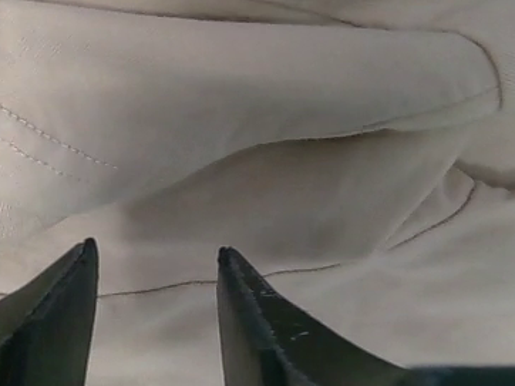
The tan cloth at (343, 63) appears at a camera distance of 13 cm.
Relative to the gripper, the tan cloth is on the right.
